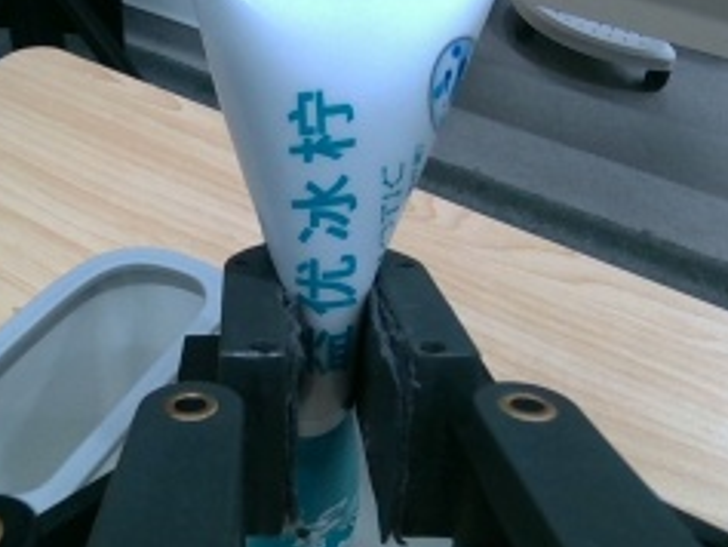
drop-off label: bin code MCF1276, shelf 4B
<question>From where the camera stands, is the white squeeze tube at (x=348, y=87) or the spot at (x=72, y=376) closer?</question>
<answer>Checking the white squeeze tube at (x=348, y=87) against the spot at (x=72, y=376), the one with less depth is the white squeeze tube.</answer>
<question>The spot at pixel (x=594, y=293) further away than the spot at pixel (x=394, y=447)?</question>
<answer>yes</answer>
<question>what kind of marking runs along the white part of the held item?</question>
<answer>teal chinese characters</answer>
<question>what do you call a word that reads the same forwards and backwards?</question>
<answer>a palindrome</answer>
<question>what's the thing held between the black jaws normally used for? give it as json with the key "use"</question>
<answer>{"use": "holding and squeezing out a paste, like toothpaste"}</answer>
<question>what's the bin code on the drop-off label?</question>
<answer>MCF1276</answer>
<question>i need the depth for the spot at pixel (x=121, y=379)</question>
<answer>In this image, the depth of the spot at pixel (x=121, y=379) is roughly 181 millimetres.</answer>
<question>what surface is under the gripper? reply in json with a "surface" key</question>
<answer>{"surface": "light wood-grain tabletop"}</answer>
